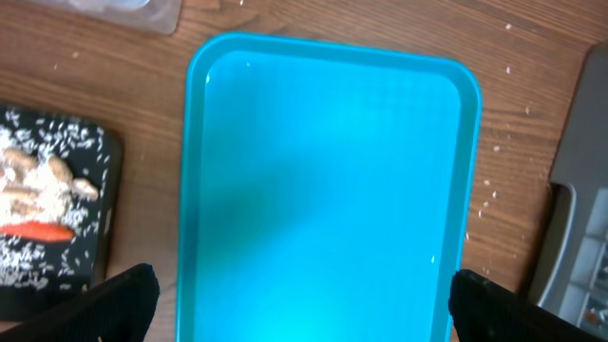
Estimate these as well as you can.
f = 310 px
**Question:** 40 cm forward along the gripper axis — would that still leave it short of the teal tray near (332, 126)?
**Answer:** No.

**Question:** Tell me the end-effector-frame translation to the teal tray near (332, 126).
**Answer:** Right: 1.1 in, down: 1.1 in, forward: 9.5 in.

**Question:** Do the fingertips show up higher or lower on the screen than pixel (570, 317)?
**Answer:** Higher.

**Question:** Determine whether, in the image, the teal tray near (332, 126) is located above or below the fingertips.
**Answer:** Above.

